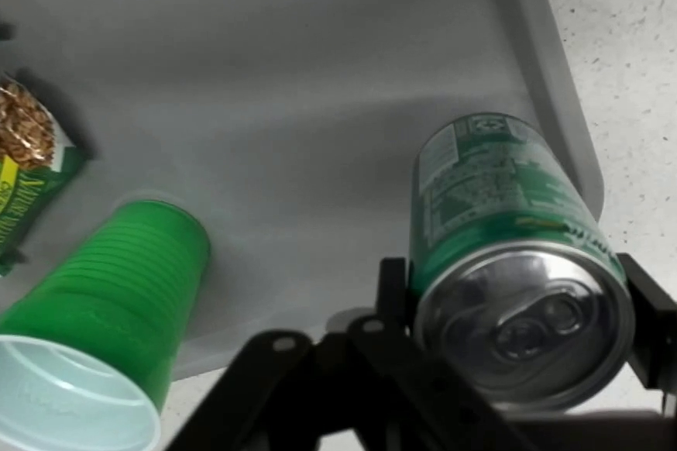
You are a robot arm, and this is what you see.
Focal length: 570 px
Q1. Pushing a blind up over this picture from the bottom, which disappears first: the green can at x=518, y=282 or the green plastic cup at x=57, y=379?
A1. the green plastic cup

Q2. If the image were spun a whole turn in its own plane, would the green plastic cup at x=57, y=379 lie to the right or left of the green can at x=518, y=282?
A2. left

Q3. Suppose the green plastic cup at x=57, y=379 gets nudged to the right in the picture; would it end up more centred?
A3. yes

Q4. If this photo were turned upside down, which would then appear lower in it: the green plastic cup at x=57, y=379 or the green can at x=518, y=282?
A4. the green can

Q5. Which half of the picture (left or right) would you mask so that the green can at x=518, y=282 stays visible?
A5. left

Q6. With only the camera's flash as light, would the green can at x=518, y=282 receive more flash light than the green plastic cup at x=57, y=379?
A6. yes

